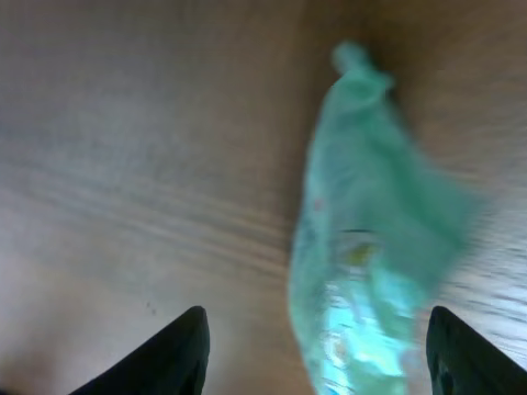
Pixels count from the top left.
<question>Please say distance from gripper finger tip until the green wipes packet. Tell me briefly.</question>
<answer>I'd put it at 61 mm.</answer>
